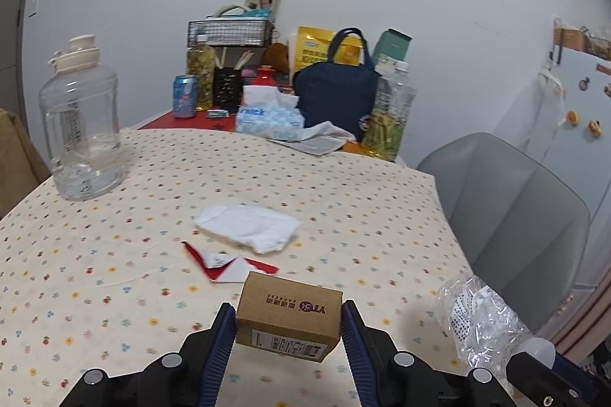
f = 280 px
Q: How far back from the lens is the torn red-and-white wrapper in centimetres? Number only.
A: 24.2
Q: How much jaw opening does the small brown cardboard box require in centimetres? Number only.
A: 4.4
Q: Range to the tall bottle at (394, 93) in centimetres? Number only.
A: 48.5
